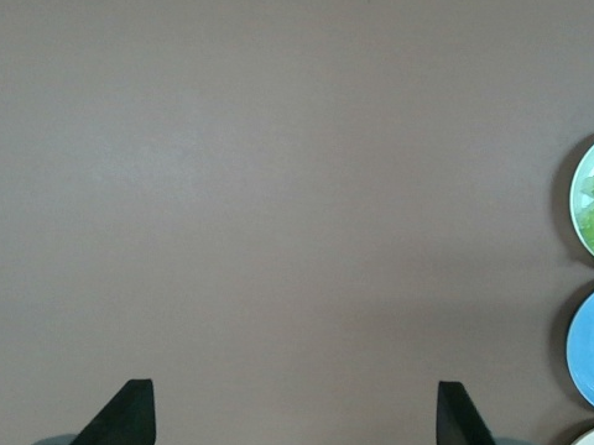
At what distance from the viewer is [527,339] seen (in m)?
0.636

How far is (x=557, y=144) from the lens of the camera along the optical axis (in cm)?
62.4

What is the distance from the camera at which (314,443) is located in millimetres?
659

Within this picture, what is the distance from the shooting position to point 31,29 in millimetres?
656

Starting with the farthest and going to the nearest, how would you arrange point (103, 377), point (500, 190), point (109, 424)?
point (103, 377), point (500, 190), point (109, 424)

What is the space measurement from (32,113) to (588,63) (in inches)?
29.39

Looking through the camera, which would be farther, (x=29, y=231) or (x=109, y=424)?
(x=29, y=231)

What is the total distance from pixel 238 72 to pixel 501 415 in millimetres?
591

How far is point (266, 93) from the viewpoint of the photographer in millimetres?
642

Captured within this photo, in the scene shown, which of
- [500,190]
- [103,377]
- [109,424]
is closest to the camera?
[109,424]

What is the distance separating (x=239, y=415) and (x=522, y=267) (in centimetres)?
43.9

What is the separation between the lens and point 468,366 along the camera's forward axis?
0.642 meters

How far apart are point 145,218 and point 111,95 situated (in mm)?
169

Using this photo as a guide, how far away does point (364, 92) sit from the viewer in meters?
0.635

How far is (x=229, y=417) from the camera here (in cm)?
66.4

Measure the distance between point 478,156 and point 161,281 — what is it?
45.9cm

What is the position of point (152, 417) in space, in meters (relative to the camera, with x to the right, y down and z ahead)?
(-0.046, 0.063, 0.156)

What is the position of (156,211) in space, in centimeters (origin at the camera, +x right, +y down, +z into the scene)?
(-18.8, -1.4, 65.7)

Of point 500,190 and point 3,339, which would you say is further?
point 3,339

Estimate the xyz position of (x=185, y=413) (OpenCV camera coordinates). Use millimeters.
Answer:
(-154, 264, 667)

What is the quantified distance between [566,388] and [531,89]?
413mm

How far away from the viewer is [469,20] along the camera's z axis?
24.55 inches
